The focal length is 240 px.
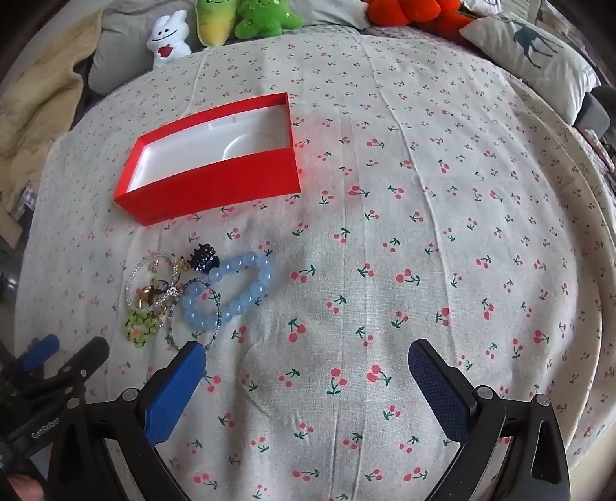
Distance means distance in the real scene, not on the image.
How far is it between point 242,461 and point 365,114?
36.1cm

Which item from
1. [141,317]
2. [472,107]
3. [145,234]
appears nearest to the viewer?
[141,317]

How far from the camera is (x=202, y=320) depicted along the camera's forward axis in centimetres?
17.2

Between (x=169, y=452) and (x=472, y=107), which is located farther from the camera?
(x=472, y=107)

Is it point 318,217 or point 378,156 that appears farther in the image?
point 378,156

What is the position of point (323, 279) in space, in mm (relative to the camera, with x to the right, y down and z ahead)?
(12, 21, 176)

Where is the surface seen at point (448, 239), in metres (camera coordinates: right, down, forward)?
(0.119, -0.012, 0.182)

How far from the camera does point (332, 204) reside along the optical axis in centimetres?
20.4

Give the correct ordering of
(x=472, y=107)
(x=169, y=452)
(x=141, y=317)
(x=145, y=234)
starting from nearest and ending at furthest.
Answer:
(x=169, y=452) → (x=141, y=317) → (x=145, y=234) → (x=472, y=107)

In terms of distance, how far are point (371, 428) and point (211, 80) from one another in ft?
1.626

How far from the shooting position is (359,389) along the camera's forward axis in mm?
135

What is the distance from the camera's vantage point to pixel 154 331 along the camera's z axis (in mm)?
169

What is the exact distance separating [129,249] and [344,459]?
27.1cm

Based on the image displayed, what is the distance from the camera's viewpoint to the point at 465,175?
0.694 feet

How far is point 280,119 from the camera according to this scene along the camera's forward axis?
0.676 feet

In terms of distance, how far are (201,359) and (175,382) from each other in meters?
0.025

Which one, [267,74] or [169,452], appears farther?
[267,74]

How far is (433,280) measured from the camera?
6.61 inches

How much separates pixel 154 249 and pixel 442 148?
1.074 ft

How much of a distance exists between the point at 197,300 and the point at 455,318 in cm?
20.5

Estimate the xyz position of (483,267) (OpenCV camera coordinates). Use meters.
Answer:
(0.150, 0.011, 0.168)

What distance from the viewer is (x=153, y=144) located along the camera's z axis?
8.57 inches

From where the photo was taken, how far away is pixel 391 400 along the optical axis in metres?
0.130
